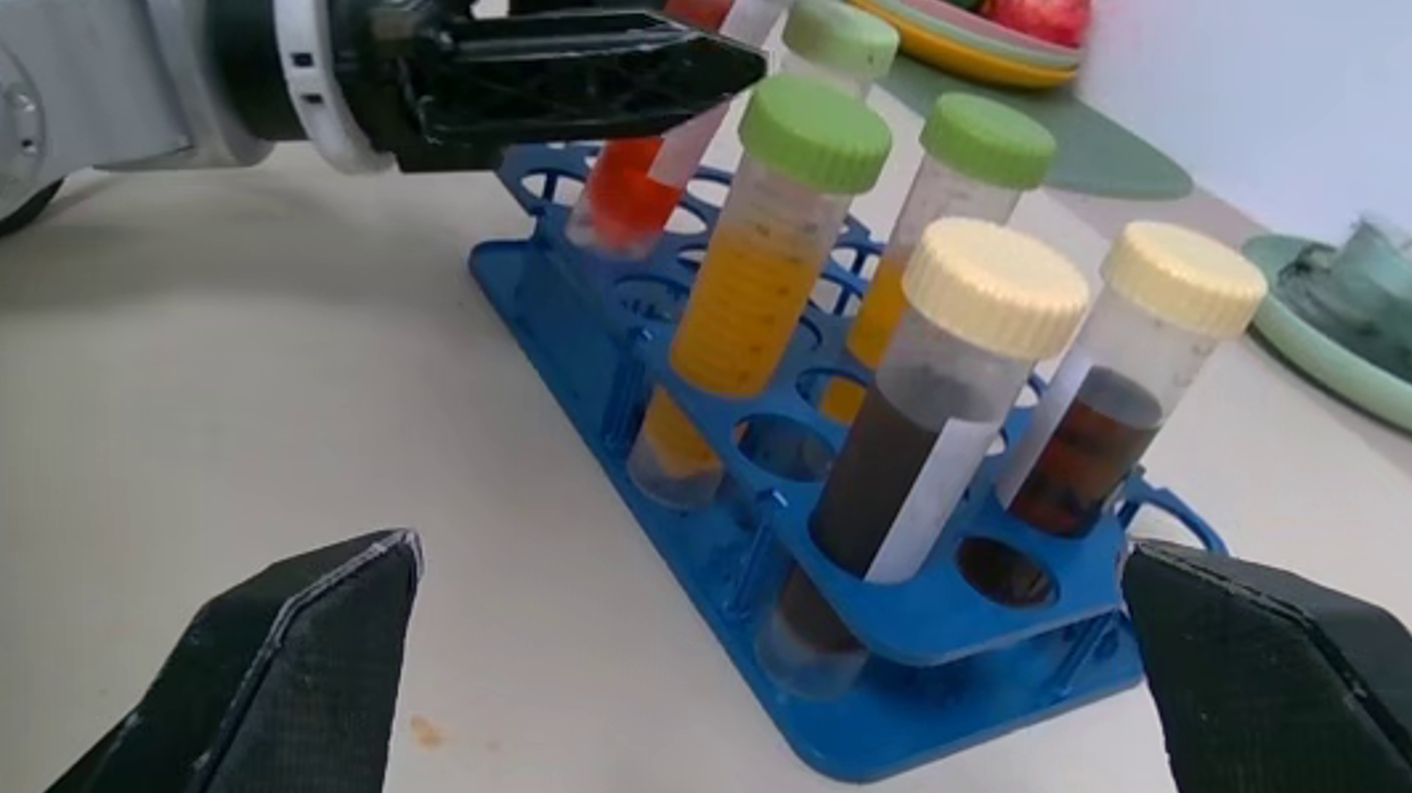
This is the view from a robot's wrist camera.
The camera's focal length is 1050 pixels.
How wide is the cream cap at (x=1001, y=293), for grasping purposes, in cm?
3.4 centimetres
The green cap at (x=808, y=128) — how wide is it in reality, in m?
0.034 metres
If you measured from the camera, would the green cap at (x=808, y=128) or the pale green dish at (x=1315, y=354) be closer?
the green cap
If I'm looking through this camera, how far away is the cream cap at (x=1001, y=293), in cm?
19.4 centimetres
